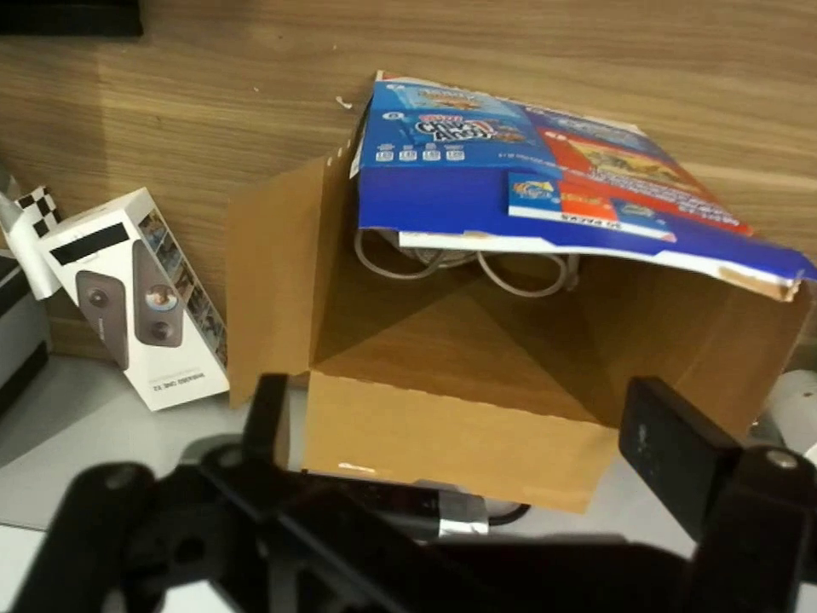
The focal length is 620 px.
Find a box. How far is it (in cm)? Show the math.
Position in the image: (112, 252)
Endpoints: (87, 211), (198, 398)
Span in the image = sqrt((198 - 87)**2 + (398 - 211)**2) = 217 px
Real span ~ 23.4 cm
Distance = focal length * real span / span in the image = 620 * 23.4 / 217 = 66.9 cm
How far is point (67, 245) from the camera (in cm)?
61.9
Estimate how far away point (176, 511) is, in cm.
10.9
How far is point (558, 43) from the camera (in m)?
0.54
